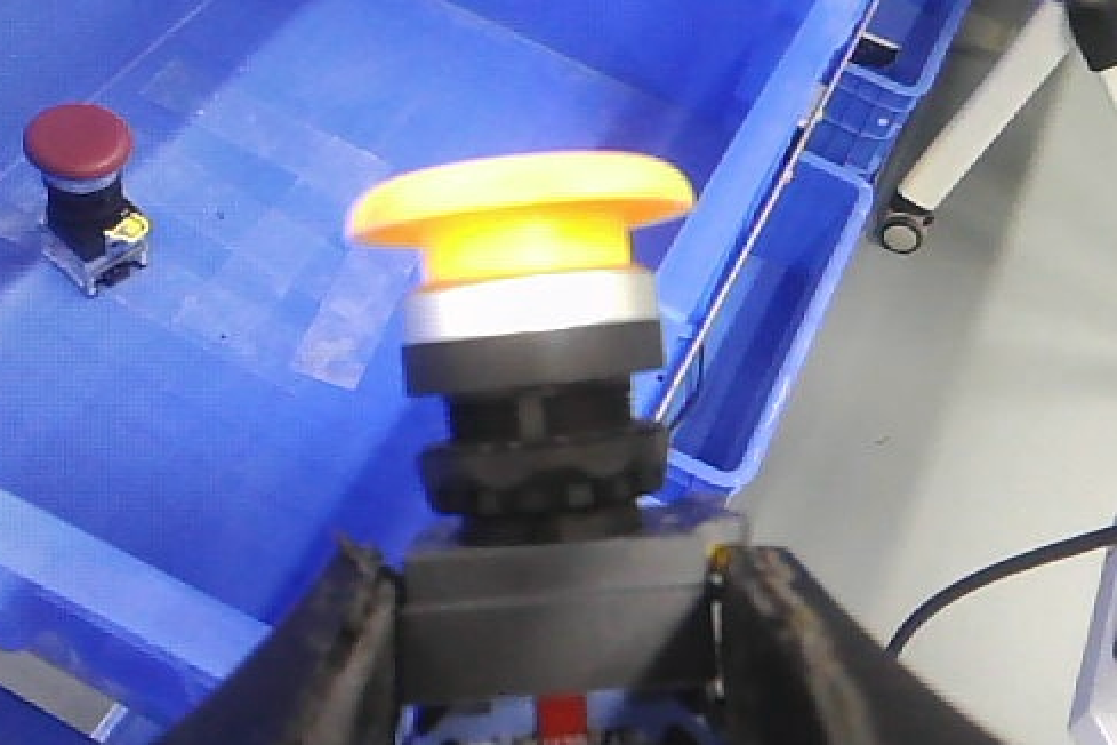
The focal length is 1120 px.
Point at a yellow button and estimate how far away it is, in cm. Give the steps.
Position in the image: (517, 213)
Edge pixels: (350, 232), (693, 197)
Apparent span = sqrt((693 - 350)**2 + (232 - 197)**2) = 345 px
Actual span ~ 3.9 cm
Depth = focal length * actual span / apparent span = 1120 * 3.9 / 345 = 12.7 cm
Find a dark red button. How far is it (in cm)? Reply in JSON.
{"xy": [71, 140], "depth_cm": 43.1}
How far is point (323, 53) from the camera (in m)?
0.592
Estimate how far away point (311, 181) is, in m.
0.542
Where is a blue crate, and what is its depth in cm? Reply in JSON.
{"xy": [117, 478], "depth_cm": 43.7}
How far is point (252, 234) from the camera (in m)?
0.518
